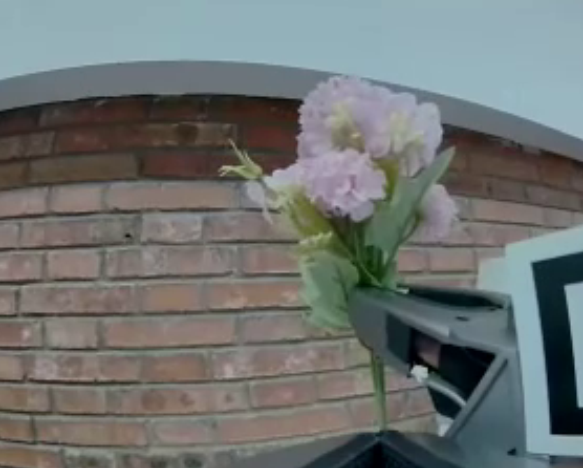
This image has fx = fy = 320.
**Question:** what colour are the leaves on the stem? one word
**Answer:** Green

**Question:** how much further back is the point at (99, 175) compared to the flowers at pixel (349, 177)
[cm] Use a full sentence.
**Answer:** Seen from the camera, the point at (99, 175) lies further off than the flowers at pixel (349, 177) by about 41.4 centimeters.

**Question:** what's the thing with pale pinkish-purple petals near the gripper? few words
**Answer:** A bunch of flowers

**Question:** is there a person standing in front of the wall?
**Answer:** No, nobody in view

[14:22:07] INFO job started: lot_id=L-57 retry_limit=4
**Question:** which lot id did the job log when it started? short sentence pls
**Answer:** The job logged lot id L-57.

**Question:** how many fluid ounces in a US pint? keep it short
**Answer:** 16 US fluid ounces

